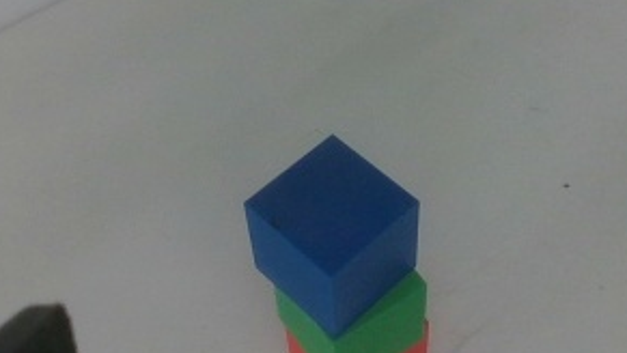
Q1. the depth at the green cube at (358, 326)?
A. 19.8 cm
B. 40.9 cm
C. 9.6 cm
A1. B

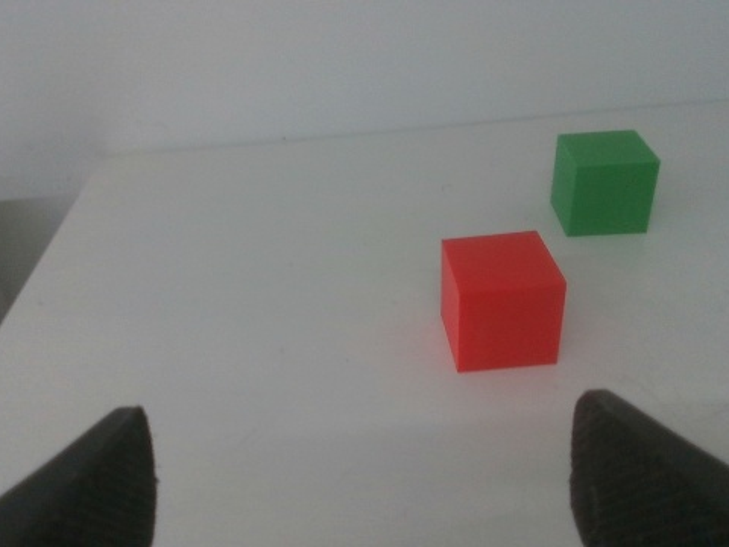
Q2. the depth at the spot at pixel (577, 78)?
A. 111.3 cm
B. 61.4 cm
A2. B

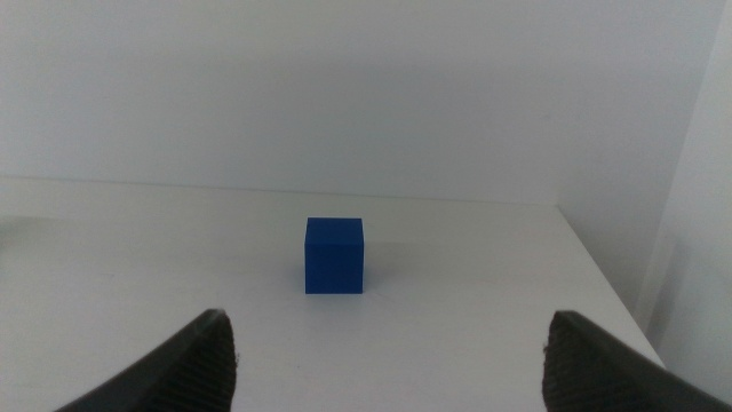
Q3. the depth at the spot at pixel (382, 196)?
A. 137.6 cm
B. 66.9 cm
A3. B

